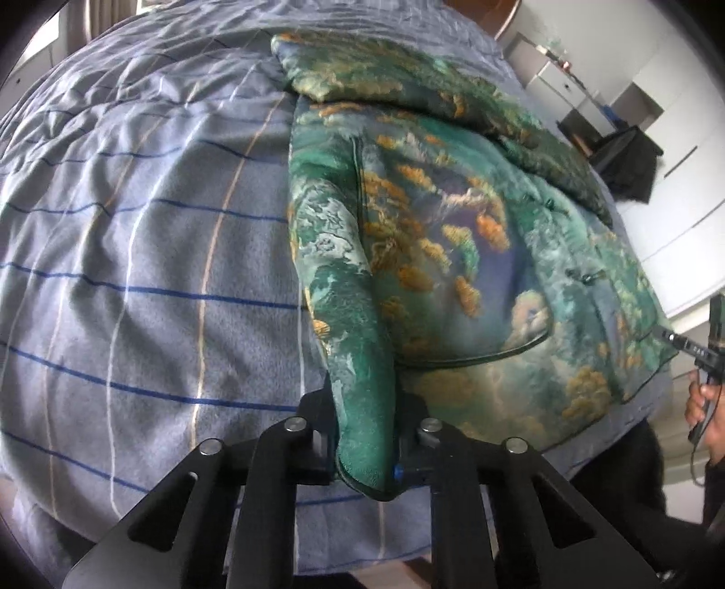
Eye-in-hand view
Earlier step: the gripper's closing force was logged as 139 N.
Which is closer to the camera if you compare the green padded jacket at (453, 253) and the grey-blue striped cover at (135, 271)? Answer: The grey-blue striped cover
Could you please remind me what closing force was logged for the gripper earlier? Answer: 139 N
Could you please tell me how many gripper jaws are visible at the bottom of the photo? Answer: There are two gripper jaws.
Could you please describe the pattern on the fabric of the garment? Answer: Mottled green with orange, coral-like shapes
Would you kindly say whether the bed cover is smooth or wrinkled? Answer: Wrinkled
